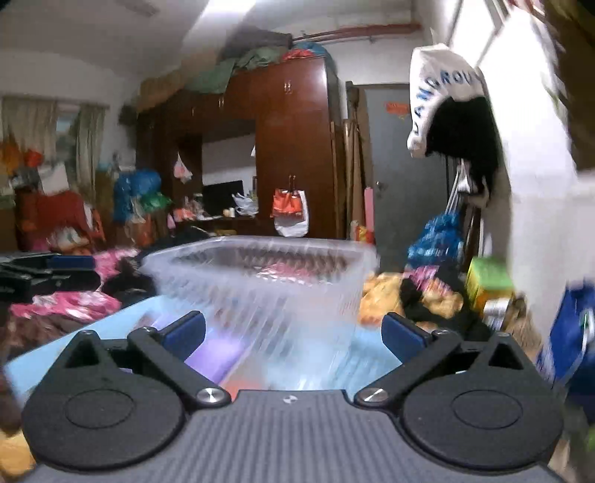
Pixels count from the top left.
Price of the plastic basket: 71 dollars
Relative to the camera, is the spot at (x=219, y=311) farther off than the spot at (x=326, y=154)? True or false?
=> False.
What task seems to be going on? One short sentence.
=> The gripper seems to be handling items around a plastic basket, perhaps to tidy up.
the dark wardrobe at (x=294, y=148) or the spot at (x=461, y=47) nearer to camera
=> spot at (x=461, y=47)
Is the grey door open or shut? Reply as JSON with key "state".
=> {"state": "shut"}
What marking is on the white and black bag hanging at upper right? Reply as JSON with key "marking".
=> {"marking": "dark lettering"}
The spot at (x=212, y=166) — depth in metres? No need to be exact. Leave out the unit.
=> 3.4
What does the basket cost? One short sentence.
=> The basket costs 71 dollars.
Judge whether the green box at (x=486, y=278) lies more than 2.2 m away from the camera. True or false?
=> False.
